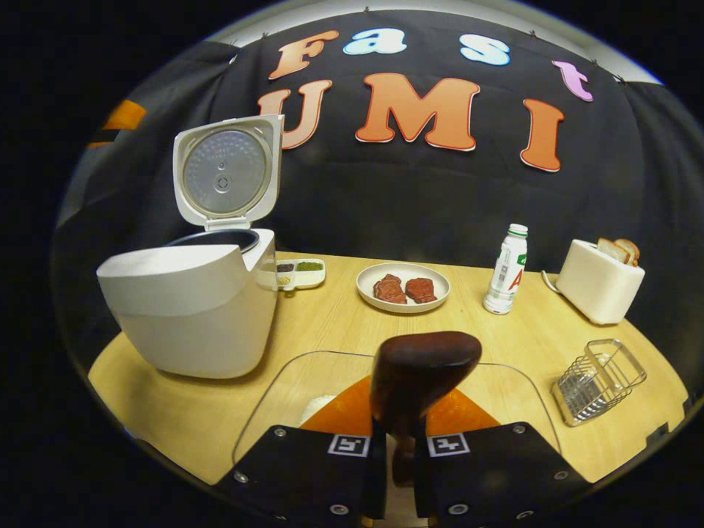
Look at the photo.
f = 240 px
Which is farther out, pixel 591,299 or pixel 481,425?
pixel 591,299
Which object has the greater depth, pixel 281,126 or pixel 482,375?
pixel 281,126
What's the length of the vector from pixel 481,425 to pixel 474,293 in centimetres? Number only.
47.8
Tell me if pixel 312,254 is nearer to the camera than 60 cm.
no
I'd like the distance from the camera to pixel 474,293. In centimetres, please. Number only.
48.6
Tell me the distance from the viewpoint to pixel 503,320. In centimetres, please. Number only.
37.4
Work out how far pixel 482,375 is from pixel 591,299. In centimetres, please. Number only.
34.4
